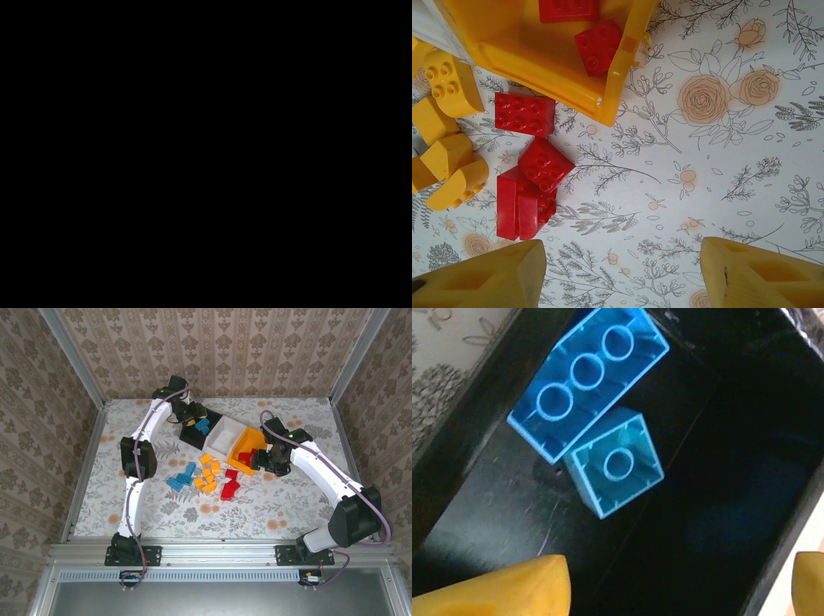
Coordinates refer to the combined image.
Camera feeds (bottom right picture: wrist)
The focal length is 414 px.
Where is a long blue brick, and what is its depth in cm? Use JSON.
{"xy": [588, 385], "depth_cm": 14.8}
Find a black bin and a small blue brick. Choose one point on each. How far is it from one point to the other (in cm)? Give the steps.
Black bin: pixel (754, 484), depth ≈ 16.1 cm
Small blue brick: pixel (617, 462), depth ≈ 16.5 cm
Gap in the image plane ≈ 5.5 cm
Depth gap = 16.5 - 16.1 = 0.4 cm
Total distance = sqrt(gap in the image plane^2 + depth gap^2) = sqrt(5.5^2 + 0.4^2) = 5.5 cm
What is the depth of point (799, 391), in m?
0.164
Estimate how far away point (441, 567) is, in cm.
15.5
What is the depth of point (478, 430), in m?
0.083
